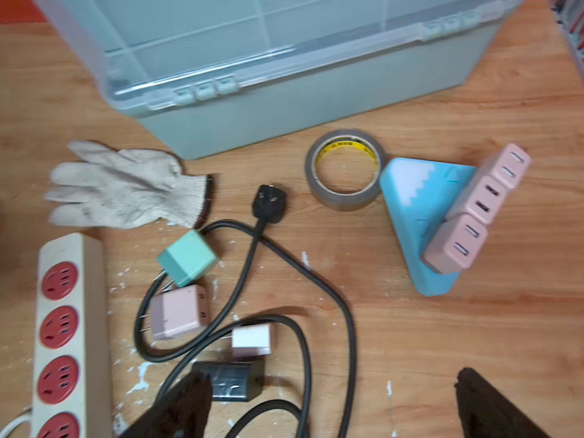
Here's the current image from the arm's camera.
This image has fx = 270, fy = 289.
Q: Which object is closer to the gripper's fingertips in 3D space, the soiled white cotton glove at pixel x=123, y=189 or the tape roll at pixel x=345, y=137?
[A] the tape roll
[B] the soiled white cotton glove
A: A
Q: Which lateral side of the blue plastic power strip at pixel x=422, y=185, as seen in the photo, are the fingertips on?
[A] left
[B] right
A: A
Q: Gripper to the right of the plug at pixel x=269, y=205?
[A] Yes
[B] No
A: A
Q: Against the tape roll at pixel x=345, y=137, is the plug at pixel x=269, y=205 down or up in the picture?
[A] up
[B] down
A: B
